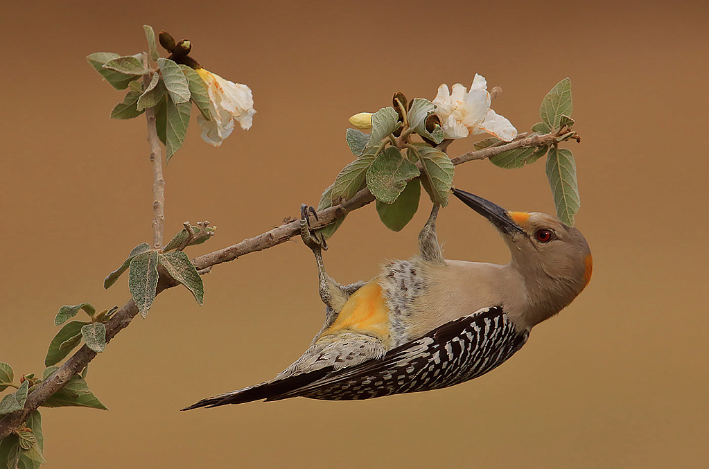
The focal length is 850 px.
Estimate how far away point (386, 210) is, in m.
0.359
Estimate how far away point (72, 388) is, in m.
0.327
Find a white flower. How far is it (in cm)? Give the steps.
Position in the image: (470, 112)
Opposite edges: (436, 95), (516, 134)
Size in pixels = √((516 − 436)² + (134 − 95)²) = 89 px
True size ≈ 3.3 cm
Depth = focal length × true size / size in pixels = 850 × 3.3 / 89 = 31.5 cm
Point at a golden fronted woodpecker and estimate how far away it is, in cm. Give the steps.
Position in the image: (431, 314)
Opposite edges: (187, 407), (587, 246)
Size in pixels = √((587 − 187)² + (407 − 246)²) = 431 px
True size ≈ 19.8 cm
Depth = focal length × true size / size in pixels = 850 × 19.8 / 431 = 39.0 cm
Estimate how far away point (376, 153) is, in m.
0.319
